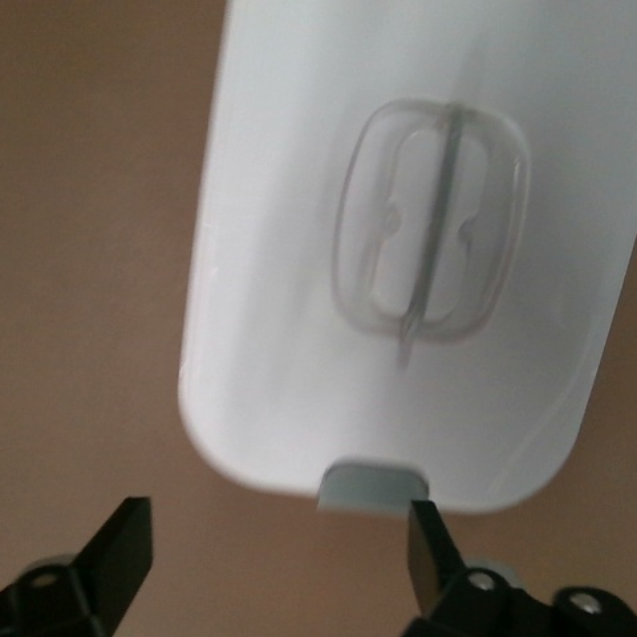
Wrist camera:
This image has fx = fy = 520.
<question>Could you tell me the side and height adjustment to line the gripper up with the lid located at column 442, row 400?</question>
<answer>Right by 83 mm, then up by 8 mm.</answer>
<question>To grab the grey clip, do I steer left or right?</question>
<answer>Right.</answer>
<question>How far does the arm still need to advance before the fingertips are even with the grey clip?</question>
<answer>Approx. 129 mm.</answer>
